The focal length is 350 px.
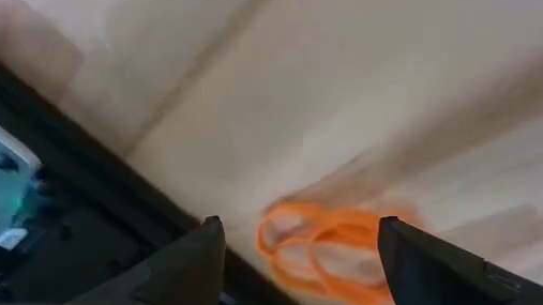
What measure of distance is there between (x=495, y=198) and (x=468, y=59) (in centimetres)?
4.9

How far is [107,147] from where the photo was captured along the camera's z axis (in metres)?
0.150

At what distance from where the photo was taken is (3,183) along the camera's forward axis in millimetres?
141

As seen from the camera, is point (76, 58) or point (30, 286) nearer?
point (30, 286)

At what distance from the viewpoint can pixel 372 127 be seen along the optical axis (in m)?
0.110

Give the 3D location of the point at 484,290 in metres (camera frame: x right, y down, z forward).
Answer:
(0.038, 0.025, 0.061)

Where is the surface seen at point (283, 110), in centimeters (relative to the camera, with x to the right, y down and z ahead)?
(0.4, -1.4, 11.5)

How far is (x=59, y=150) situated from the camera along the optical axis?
0.136m

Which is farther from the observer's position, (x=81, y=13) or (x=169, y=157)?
(x=169, y=157)

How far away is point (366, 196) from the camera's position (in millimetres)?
125

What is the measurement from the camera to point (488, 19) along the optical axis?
8.5 cm

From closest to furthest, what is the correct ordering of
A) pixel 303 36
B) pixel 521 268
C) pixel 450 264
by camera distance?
1. pixel 450 264
2. pixel 303 36
3. pixel 521 268

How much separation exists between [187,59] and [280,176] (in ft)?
0.173

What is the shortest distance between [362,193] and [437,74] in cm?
4.9

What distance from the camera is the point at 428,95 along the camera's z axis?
0.099m

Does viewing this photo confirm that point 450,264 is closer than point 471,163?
Yes

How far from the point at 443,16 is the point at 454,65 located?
1.3 cm

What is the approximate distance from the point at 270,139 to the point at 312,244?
5.4 cm

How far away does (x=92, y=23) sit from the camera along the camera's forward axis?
0.383 ft

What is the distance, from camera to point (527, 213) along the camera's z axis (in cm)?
11.1

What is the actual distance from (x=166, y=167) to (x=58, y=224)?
1.79 inches

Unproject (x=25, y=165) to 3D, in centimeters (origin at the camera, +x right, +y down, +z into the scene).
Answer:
(-9.3, 0.5, 13.0)

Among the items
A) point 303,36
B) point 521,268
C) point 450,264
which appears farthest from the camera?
point 521,268
